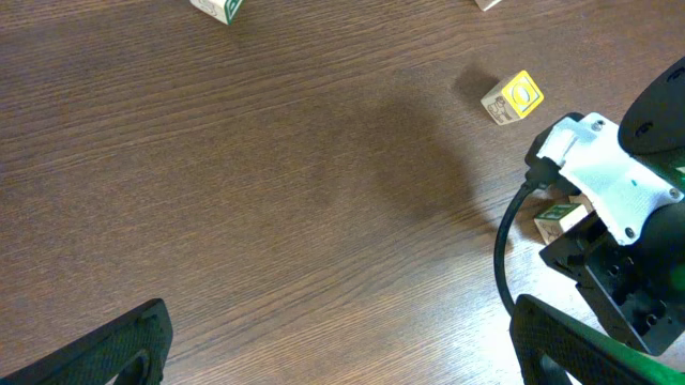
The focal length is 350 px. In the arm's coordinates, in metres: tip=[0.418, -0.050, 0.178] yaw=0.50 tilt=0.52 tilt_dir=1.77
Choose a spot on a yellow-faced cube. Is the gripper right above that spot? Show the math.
Yellow-faced cube: at (514, 98)
Where the gripper would land: (302, 243)
Offset right in the picture ≈ 0.171 m
Offset up in the picture ≈ 0.121 m
Picture right, in the arm's axes = (cos(yaw), sin(yaw)) = (cos(0.50), sin(0.50)) = (0.878, 0.479)
Picture up, in the arm's axes = (-sin(yaw), cos(yaw)) = (-0.479, 0.878)
Move = offset right × picture right + offset up × picture up = 0.171 × (0.878, 0.479) + 0.121 × (-0.479, 0.878) = (0.092, 0.188) m
New position = tip + move = (0.418, -0.050) + (0.092, 0.188) = (0.510, 0.138) m
Distance to move = √(0.092² + 0.188²) = 0.209 m
Lined up (within 0.02 m)? 0.209 ≥ 0.02, so no
